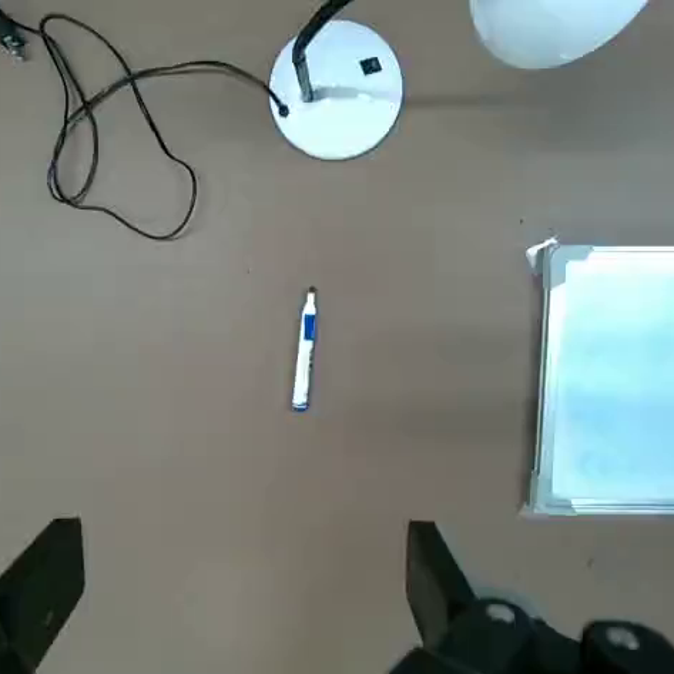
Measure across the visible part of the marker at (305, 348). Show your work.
Actual size ≈ 13.9 cm
Endpoints: (299, 411), (312, 286)
Apparent size = √((312 − 299)² + (411 − 286)²) = 126 px
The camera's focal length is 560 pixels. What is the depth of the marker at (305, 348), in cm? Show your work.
Distance from the camera = focal length × actual size ÷ apparent size = 560 × 13.9 ÷ 126 = 61.8 cm
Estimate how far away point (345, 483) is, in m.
0.63
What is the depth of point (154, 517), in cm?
64.2
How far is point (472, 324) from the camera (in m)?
0.61
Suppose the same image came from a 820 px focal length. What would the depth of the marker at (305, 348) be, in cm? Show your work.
Distance from the camera = focal length × actual size ÷ apparent size = 820 × 13.9 ÷ 126 = 90.5 cm
